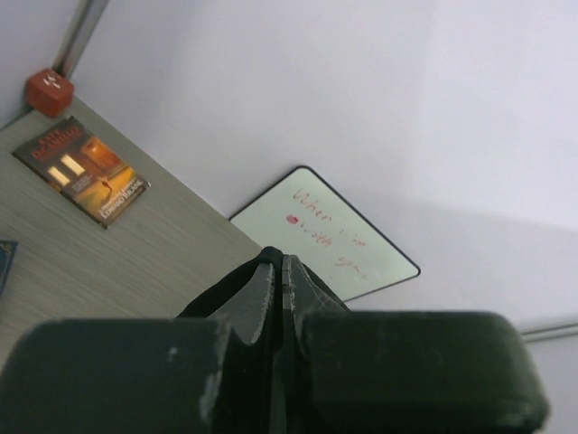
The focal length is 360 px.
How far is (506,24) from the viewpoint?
0.49m

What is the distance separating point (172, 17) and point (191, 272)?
18.96 inches

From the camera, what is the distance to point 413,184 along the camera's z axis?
70.8cm

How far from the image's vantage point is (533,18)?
0.48 metres

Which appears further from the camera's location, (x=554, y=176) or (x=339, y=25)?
(x=554, y=176)

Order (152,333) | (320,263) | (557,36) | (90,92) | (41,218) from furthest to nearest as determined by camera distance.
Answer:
(320,263), (90,92), (41,218), (557,36), (152,333)

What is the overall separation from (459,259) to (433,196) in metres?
0.20

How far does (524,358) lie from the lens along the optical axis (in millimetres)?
33

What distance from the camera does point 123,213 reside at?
69.8cm

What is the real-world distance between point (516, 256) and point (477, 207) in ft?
0.57

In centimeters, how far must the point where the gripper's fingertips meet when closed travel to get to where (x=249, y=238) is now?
77.9

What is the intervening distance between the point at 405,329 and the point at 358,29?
1.937ft

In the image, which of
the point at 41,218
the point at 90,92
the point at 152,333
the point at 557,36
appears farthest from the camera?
the point at 90,92

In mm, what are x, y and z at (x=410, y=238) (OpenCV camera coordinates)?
(275, 44, 808)

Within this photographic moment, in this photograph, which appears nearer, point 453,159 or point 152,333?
point 152,333

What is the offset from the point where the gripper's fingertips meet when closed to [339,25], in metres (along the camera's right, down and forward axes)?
(0.078, -0.313, 0.388)

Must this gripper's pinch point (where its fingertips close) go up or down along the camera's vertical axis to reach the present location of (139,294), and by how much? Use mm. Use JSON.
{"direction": "down", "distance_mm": 122}

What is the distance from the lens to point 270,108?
65.7cm

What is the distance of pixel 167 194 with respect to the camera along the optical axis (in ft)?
2.61

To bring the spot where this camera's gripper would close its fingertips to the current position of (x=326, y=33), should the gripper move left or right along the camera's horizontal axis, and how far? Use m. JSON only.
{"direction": "right", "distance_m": 0.060}

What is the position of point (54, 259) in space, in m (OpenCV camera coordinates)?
(-0.390, 0.066, 0.582)

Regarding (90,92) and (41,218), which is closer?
(41,218)

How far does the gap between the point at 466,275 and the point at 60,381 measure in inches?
37.10

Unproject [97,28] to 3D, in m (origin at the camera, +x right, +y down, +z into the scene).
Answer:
(-0.340, -0.335, 0.617)

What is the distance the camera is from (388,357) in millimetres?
32

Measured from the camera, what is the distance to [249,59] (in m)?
0.60

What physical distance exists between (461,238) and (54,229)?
80.0cm
